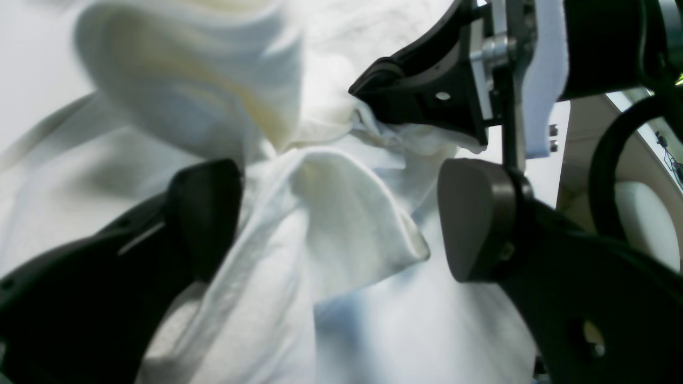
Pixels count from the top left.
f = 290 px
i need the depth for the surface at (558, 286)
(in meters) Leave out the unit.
0.062
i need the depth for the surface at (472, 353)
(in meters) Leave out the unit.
0.188
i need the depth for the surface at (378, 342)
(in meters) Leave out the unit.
0.164
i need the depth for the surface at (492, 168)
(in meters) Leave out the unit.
0.076
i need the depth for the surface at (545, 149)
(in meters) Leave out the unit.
0.119
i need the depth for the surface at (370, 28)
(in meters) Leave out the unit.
0.228
